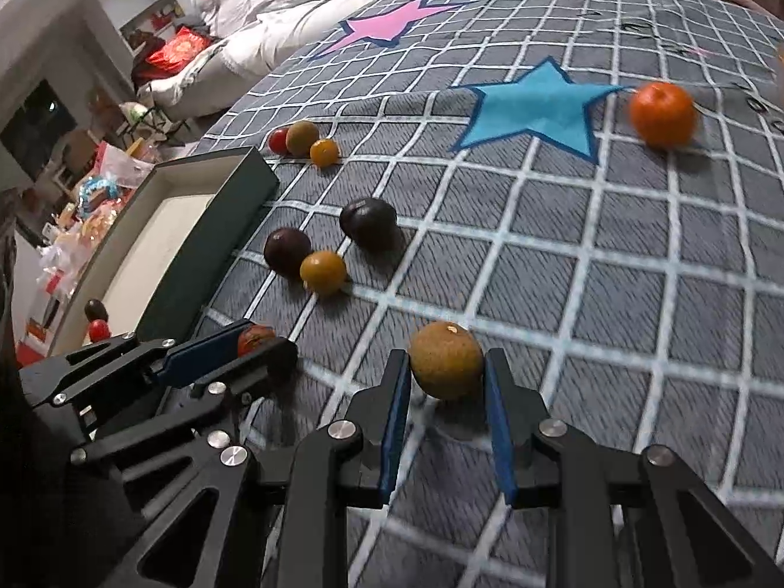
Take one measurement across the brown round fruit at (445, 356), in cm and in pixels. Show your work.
True size: about 2.6 cm
Edges: (440, 322), (453, 399)
Size in pixels = sqrt((453 - 440)^2 + (399 - 322)^2) = 78 px
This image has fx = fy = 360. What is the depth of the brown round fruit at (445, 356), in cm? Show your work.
Distance from the camera = focal length * true size / size in pixels = 360 * 2.6 / 78 = 12.0 cm
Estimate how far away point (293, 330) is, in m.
0.166
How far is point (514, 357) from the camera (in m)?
0.132
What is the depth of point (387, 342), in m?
0.149
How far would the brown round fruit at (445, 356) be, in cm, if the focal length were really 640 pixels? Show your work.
Distance from the camera = focal length * true size / size in pixels = 640 * 2.6 / 78 = 21.3 cm
